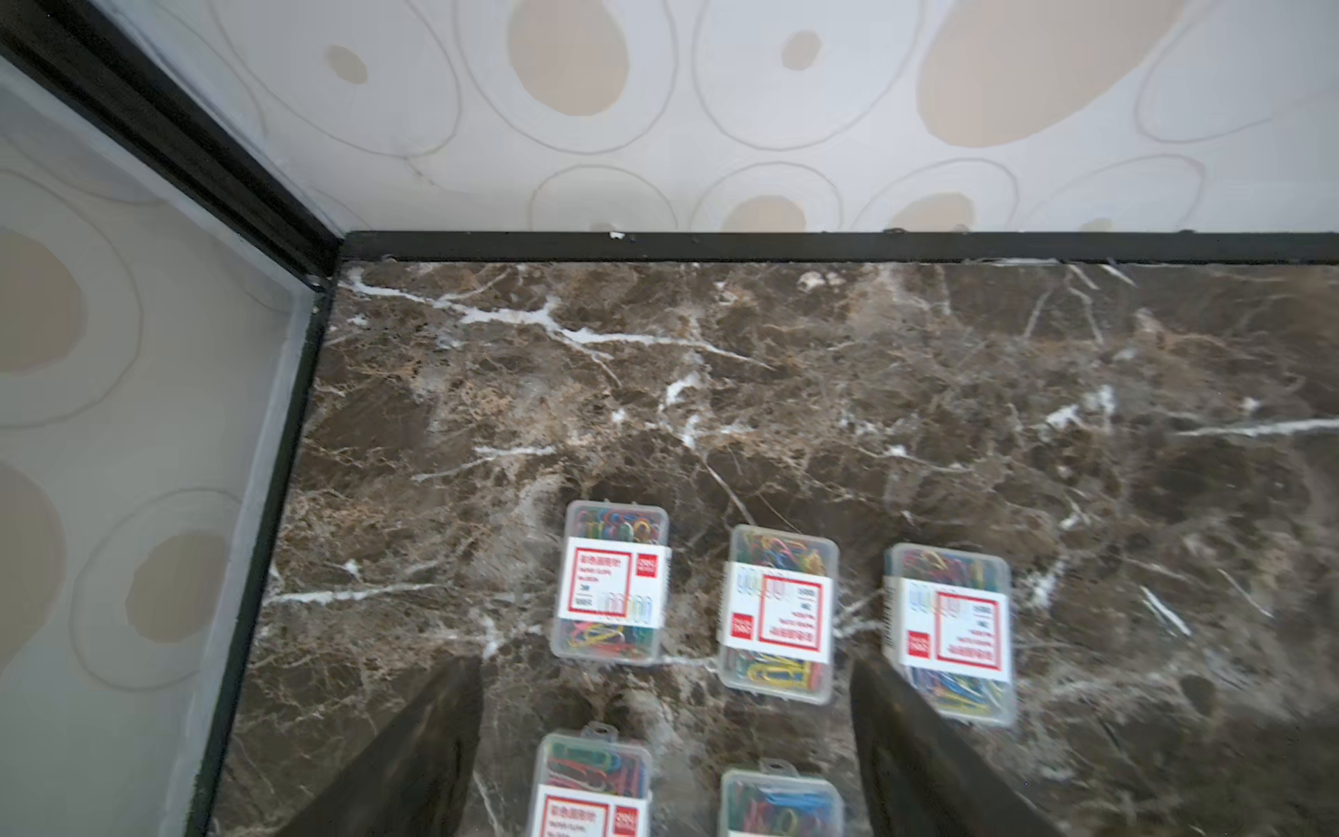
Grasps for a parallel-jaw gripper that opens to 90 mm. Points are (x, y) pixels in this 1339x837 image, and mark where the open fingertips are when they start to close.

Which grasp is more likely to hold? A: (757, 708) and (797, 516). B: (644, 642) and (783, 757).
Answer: A

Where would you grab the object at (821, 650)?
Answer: [[698, 594], [845, 619]]

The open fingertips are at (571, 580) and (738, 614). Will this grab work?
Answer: No

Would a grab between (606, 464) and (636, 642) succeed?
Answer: No

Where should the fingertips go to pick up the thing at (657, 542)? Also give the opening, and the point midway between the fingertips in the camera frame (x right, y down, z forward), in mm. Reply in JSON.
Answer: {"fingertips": [[548, 572], [690, 585]], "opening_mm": 74, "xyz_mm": [-24, 78, 244]}

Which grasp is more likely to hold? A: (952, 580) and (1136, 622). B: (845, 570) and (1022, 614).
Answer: B

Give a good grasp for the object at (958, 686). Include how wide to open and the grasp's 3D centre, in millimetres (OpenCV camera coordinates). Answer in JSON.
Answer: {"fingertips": [[888, 688], [992, 545]], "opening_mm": 87, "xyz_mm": [138, 92, 233]}

